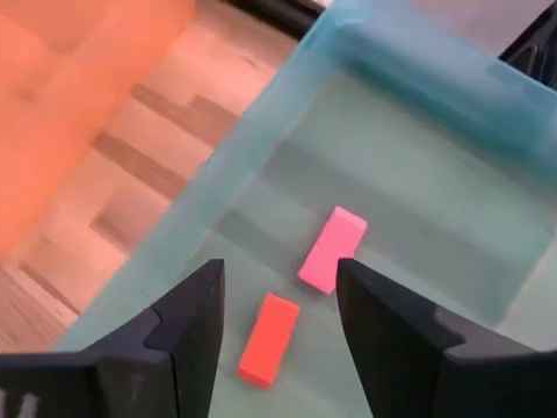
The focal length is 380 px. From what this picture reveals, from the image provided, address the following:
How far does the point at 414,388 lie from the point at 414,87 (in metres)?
0.209

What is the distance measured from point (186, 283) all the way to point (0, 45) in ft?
0.956

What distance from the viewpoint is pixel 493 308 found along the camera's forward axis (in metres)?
0.229

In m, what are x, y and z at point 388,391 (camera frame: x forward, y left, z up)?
(0.078, -0.022, -0.037)

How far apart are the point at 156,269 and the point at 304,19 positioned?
189 millimetres

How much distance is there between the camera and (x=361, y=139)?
0.249 m

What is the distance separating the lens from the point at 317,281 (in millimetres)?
221

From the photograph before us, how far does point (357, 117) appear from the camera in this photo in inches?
9.91

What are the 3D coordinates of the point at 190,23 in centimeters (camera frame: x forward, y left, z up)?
(26.7, 6.4, 13.4)

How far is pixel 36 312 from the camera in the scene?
222 millimetres

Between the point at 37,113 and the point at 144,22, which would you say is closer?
the point at 144,22

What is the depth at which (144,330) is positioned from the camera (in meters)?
0.063

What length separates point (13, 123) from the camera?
0.816 feet

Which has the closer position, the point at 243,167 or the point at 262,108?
the point at 262,108

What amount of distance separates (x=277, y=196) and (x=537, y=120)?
0.145 metres

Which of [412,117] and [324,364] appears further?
[412,117]

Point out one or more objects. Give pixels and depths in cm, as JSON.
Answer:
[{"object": "pink eraser", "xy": [332, 249], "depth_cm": 22.6}, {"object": "green bin", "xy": [451, 86], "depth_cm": 21.9}, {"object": "red-orange eraser", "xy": [267, 338], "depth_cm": 21.2}]

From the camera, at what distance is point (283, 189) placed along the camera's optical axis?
241 millimetres
